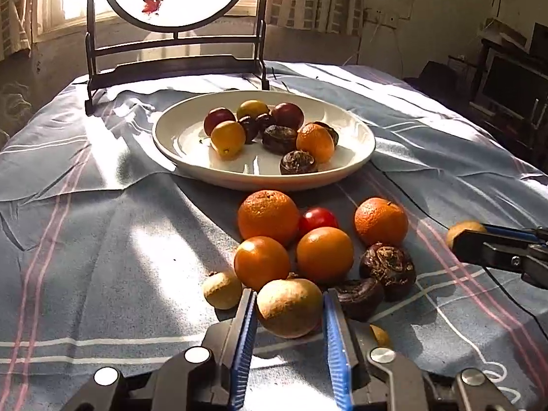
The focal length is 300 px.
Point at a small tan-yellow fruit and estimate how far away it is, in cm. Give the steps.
Location: (289, 308)
Edge pixels: (288, 278), (291, 338)
Size in the image = sqrt((291 - 288)^2 + (338 - 278)^2) = 60 px
Physical size ≈ 2.6 cm
Distance = focal length * physical size / size in the image = 300 * 2.6 / 60 = 13.0 cm
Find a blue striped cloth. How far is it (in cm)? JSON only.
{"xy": [62, 256], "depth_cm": 18.8}
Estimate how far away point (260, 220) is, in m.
0.21
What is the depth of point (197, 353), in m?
0.08
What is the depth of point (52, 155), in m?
0.29
